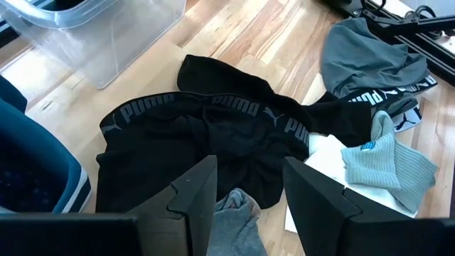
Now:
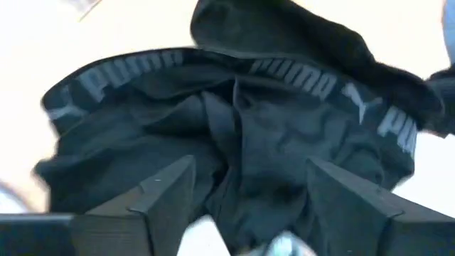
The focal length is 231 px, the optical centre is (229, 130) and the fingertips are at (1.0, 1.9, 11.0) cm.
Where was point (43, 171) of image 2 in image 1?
[99, 159]
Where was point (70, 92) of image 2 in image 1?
[115, 117]
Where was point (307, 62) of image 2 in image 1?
[242, 97]
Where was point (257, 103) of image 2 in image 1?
[217, 119]
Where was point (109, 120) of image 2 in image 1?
[135, 131]
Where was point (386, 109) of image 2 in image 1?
[287, 119]
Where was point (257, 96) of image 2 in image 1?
[217, 116]
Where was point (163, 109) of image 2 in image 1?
[165, 125]
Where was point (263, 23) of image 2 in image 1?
[217, 77]
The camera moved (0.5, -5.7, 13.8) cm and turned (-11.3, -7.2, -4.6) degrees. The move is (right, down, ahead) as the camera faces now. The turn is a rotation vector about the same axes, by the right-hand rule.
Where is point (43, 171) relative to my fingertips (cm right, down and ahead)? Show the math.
Match in image 1: (99, 159)
Lens distortion: small
With the camera's turn undone = (99, 159) rotated by (11.3, 7.2, 4.6) degrees = (135, 104)
Disparity in x = 135 - 43 = 92 px
Pixels from centre = 135 - 229 = -94 px
Depth = (focal length * move right - pixels from centre * move ahead) / disparity = (231 * 0.5 - (-94) * 13.8) / 92 = (115.5 - (-1297.2)) / 92 = 1412.7 / 92 = 15.4 cm
Right of the camera ~ -12.6 cm
Down from the camera ~ 2.8 cm
From the fingertips = (right, down, depth) - fingertips = (-12.6, 2.8, 15.4) - (1.0, 1.9, 11.0) = (-13.6, 0.9, 4.4) cm
Would closing now pinch that exact spot? no
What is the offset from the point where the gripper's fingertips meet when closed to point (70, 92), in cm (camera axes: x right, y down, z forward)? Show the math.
Match in image 1: (115, 117)
Lens distortion: small
With the camera's turn undone = (115, 117) rotated by (11.3, 7.2, 4.6) degrees = (149, 64)
Disparity in x = 149 - 70 = 79 px
Pixels from centre = 149 - 229 = -80 px
Depth = (focal length * move right - pixels from centre * move ahead) / disparity = (231 * 0.5 - (-80) * 13.8) / 79 = (115.5 - (-1104)) / 79 = 1219.5 / 79 = 15.4 cm
Right of the camera = (x - centre x) * depth / focal length = (70 - 229) * 15.4 / 231 = -10.6 cm
Down from the camera = (y - centre y) * depth / focal length = (92 - 130) * 15.4 / 231 = -2.5 cm
From the fingertips = (right, down, depth) - fingertips = (-10.6, -2.5, 15.4) - (1.0, 1.9, 11.0) = (-11.6, -4.4, 4.4) cm
Would closing now pinch that exact spot? no
